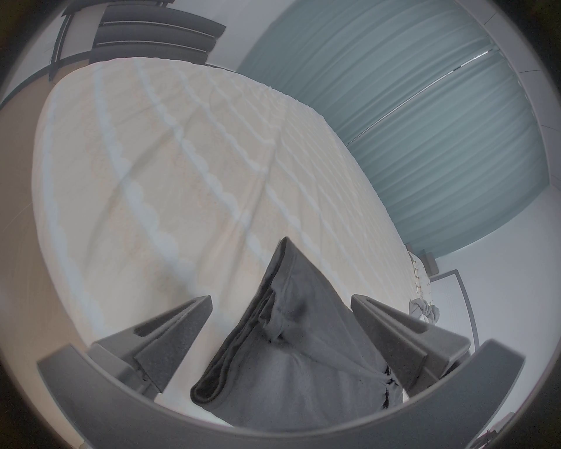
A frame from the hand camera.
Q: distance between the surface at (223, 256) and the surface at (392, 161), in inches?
65.8 inches
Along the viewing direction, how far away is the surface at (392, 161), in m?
1.184 meters
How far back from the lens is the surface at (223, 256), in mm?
126 millimeters
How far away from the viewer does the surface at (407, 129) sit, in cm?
97.4 centimeters
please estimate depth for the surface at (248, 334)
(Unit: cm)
10.6 centimeters
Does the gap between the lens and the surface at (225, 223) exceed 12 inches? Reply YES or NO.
NO
